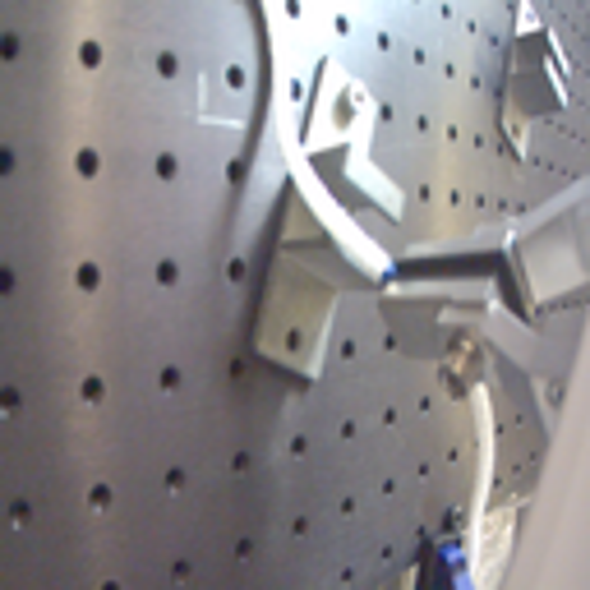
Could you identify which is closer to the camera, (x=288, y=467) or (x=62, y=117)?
(x=62, y=117)

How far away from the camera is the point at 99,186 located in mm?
129

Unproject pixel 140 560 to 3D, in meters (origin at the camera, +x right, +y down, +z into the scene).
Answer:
(-0.050, 0.062, 0.138)

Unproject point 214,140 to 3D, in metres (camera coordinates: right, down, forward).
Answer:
(-0.027, -0.038, 0.150)

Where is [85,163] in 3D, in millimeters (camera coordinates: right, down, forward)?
(-65, -31, 135)

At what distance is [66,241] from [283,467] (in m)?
0.095

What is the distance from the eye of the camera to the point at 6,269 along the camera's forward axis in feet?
0.402

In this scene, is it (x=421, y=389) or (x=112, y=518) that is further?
(x=421, y=389)

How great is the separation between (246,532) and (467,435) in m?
0.135

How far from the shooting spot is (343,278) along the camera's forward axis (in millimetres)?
164

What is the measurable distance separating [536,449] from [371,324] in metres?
0.185

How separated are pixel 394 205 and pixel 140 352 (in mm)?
90

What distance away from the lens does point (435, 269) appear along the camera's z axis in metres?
0.126

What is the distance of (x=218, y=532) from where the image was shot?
0.155 m

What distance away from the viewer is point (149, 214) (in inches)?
5.45

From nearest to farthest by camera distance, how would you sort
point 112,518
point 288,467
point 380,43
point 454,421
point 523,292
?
1. point 523,292
2. point 112,518
3. point 288,467
4. point 380,43
5. point 454,421

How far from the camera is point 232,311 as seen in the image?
15.7 cm

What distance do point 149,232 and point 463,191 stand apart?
0.161 m

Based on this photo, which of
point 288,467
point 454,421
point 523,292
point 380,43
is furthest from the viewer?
point 454,421

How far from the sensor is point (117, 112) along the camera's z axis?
0.429 ft

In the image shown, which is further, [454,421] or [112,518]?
[454,421]

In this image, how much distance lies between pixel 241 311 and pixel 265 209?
0.089ft

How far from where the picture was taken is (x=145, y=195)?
13.7cm
